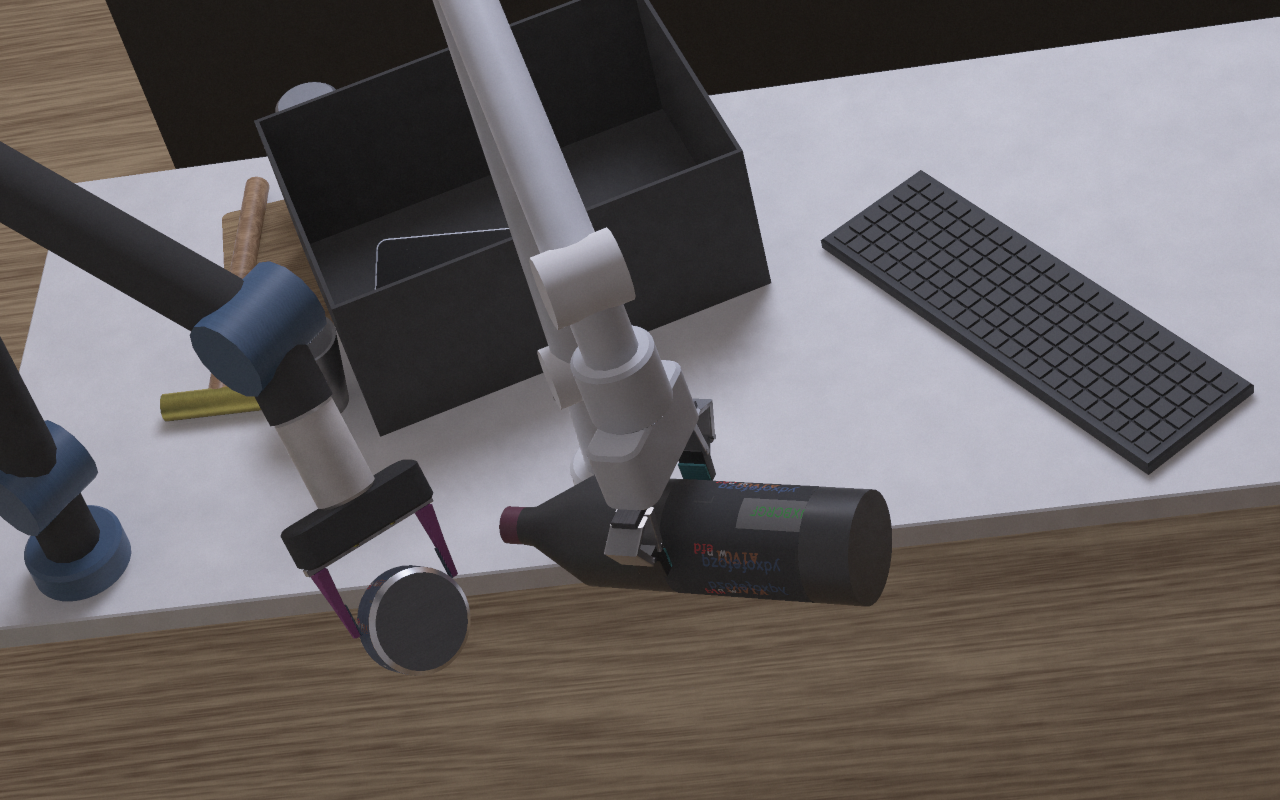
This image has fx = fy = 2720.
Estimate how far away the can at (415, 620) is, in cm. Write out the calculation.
True size ≈ 8.9 cm
Endpoints: (358, 612), (469, 628)
Apparent size = √((469 − 358)² + (628 − 612)²) = 112 px
Depth = focal length × true size ÷ apparent size = 2720 × 8.9 ÷ 112 = 216.1 cm
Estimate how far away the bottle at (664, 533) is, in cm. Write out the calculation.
True size ≈ 31.8 cm
Endpoints: (499, 523), (891, 549)
Apparent size = √((891 − 499)² + (549 − 523)²) = 393 px
Depth = focal length × true size ÷ apparent size = 2720 × 31.8 ÷ 393 = 220.1 cm
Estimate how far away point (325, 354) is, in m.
2.527
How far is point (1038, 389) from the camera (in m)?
2.426
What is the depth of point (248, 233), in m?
2.763
